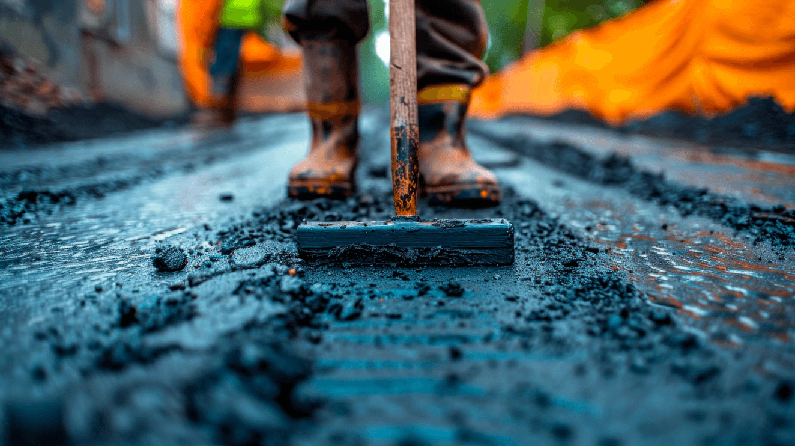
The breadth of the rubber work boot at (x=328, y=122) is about 9.6 cm.
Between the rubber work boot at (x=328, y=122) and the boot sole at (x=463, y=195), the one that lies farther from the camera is the rubber work boot.
